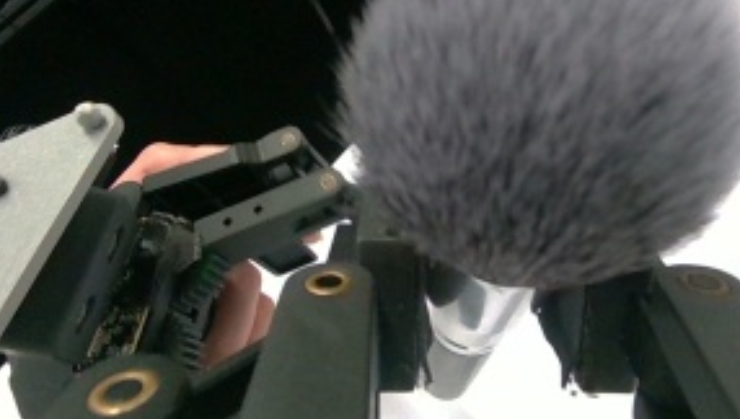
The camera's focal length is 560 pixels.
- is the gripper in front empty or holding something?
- it's holding something between its jaws.
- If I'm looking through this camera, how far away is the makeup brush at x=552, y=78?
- About 4.5 cm from the camera.
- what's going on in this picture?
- a black gripper is holding a fluffy grey brush-like thing by its silver part, with another black gripper mechanism and part of a person's hand off to the left.
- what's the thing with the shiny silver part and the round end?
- looks like a fluffy makeup brush
